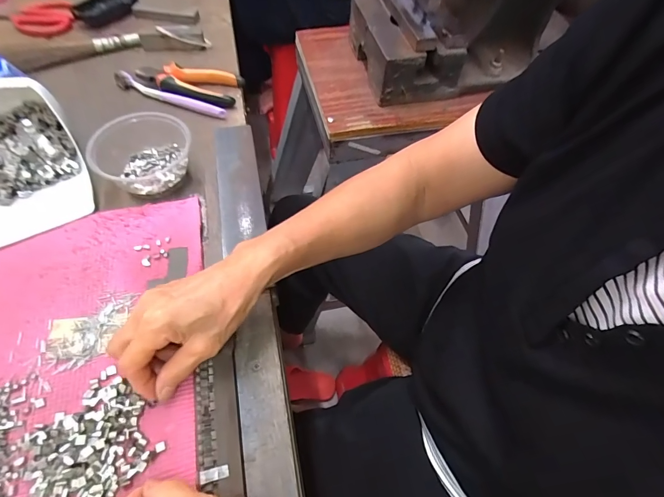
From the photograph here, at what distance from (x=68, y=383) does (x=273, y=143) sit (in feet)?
4.085

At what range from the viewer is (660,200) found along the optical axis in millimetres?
175

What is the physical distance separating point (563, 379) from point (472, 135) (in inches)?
7.90

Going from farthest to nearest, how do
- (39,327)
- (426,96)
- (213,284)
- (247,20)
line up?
(247,20) > (426,96) > (39,327) > (213,284)

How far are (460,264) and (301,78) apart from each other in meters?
0.490

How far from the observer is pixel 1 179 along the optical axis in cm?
40.1

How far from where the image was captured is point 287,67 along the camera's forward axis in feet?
4.039

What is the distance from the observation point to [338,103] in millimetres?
592

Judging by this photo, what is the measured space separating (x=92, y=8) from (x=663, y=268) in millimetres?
840

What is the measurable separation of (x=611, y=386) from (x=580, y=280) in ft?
0.187

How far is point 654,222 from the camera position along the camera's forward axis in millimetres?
176

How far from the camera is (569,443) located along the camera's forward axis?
218mm

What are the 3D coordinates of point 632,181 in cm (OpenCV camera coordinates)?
(16.0, -3.5, 19.4)

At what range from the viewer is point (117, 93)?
1.756ft

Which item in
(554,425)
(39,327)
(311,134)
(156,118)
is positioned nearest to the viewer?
(554,425)

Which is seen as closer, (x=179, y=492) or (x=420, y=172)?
(x=179, y=492)

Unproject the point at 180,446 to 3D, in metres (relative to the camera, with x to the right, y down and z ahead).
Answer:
(-0.119, 0.156, 0.285)

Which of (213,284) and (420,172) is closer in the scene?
(213,284)

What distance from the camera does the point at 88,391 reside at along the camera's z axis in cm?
29.7

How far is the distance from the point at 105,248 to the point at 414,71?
48.0cm

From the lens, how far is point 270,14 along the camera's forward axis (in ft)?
3.548

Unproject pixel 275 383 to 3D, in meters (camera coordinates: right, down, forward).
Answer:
(-0.050, 0.121, 0.325)

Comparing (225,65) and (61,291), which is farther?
(225,65)
